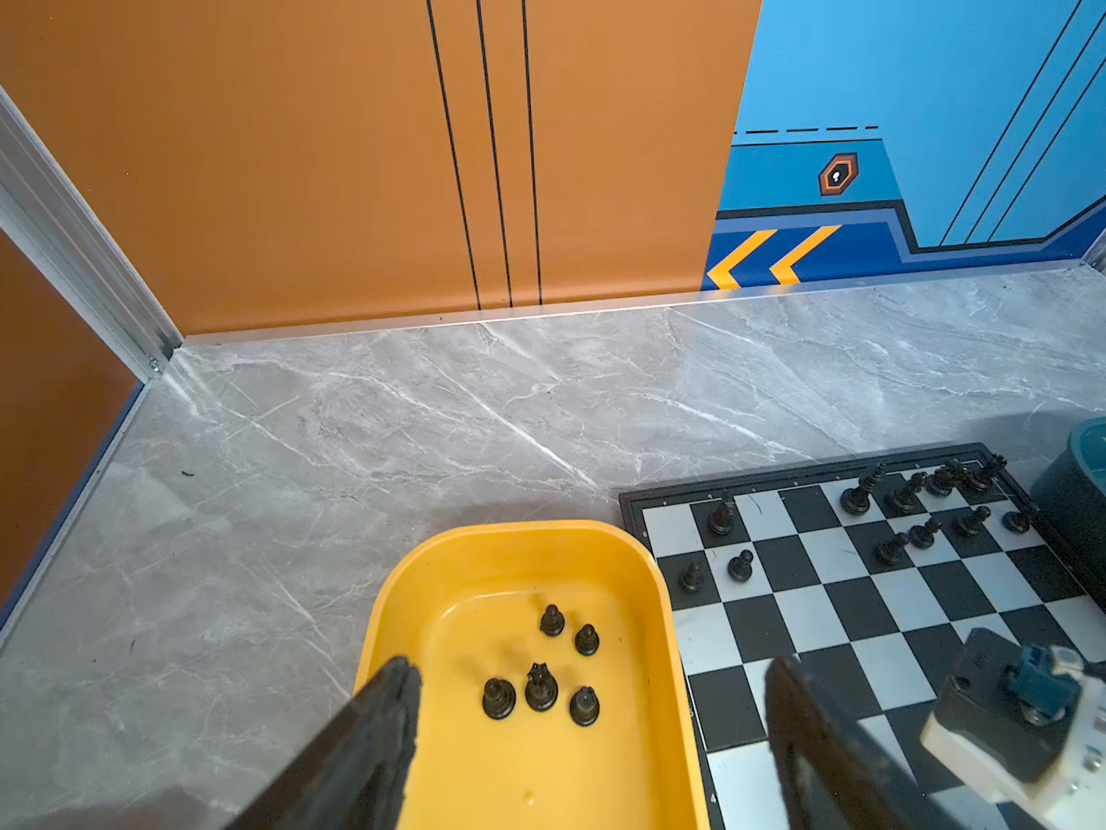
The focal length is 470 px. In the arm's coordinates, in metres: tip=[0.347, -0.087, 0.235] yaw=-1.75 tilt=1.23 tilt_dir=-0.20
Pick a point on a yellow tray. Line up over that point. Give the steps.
Yellow tray: pixel (531, 775)
Going straight down, the gripper lands at: (571, 816)
Offset right in the picture ≈ -0.022 m
Offset up in the picture ≈ 0.017 m
Picture right, in the arm's axes = (cos(yaw), sin(yaw)) = (cos(-1.75), sin(-1.75)) = (-0.178, -0.984)
Picture up, in the arm's axes = (-sin(yaw), cos(yaw)) = (0.984, -0.178)
Move = offset right × picture right + offset up × picture up = -0.022 × (-0.178, -0.984) + 0.017 × (0.984, -0.178) = (0.021, 0.019) m
Goal = tip + move = (0.347, -0.087) + (0.021, 0.019) = (0.368, -0.068) m
Length of the move = √(0.021² + 0.019²) = 0.028 m
Lined up to begin with (within 0.02 m)? 0.028 ≥ 0.02, so no
